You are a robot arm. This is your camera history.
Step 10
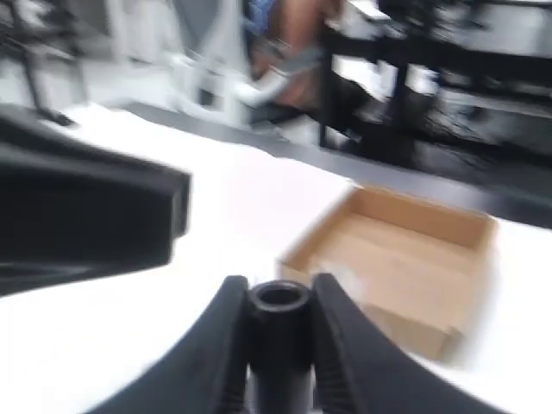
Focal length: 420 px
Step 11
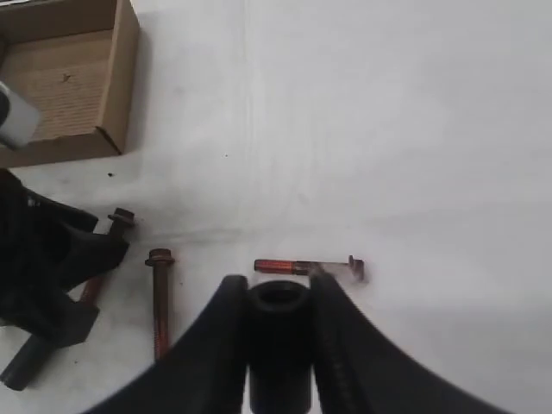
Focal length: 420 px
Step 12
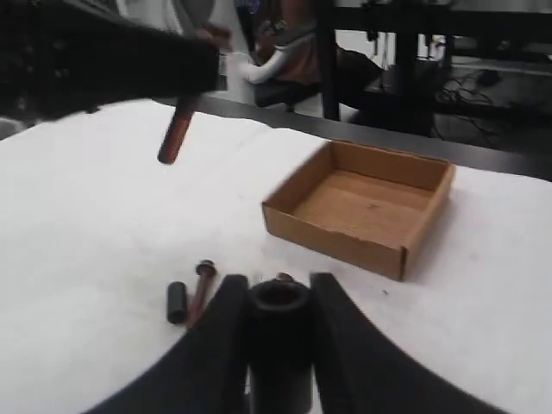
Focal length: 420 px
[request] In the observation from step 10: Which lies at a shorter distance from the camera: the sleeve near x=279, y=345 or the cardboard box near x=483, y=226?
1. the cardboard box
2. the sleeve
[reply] 2.
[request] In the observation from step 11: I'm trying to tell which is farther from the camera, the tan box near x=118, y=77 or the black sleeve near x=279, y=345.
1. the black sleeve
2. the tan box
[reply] 2.
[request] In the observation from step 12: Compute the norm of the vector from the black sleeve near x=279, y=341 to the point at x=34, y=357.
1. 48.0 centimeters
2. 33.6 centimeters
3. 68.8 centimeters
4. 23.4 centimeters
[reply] 2.
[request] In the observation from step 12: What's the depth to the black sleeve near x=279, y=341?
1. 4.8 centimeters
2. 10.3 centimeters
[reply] 2.
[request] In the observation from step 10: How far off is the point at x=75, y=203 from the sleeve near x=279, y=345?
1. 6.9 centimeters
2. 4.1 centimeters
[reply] 1.
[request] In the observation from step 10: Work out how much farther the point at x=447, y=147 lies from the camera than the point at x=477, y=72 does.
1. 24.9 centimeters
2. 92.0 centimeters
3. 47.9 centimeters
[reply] 2.
